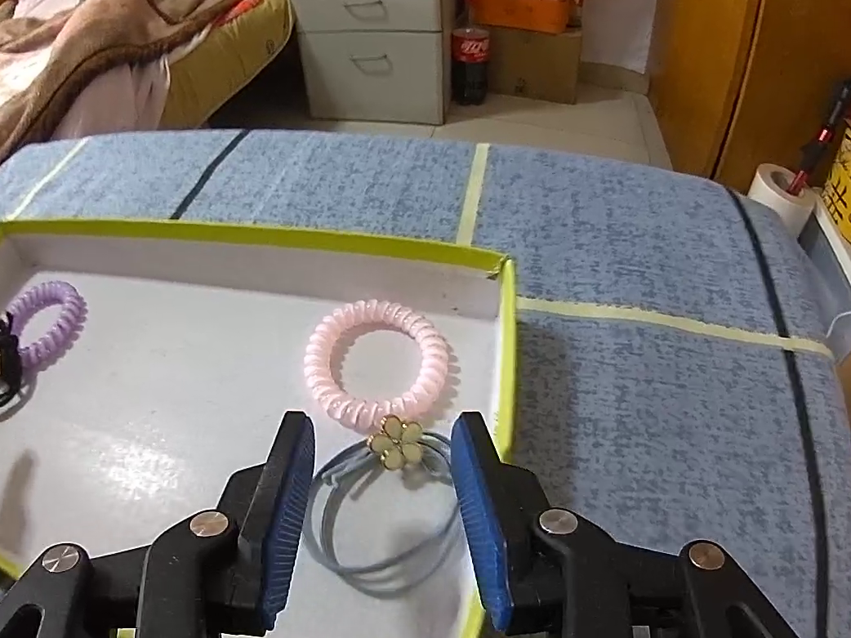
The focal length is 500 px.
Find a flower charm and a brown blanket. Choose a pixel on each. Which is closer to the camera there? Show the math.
Flower charm: pixel (393, 444), depth ≈ 14.7 cm
Brown blanket: pixel (121, 24), depth ≈ 72.3 cm
Compare the depths: 14.7 < 72.3
Answer: flower charm
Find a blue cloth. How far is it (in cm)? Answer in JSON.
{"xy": [666, 433], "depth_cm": 15.2}
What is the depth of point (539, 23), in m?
1.202
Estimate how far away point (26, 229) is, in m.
0.227
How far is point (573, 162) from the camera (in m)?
0.261
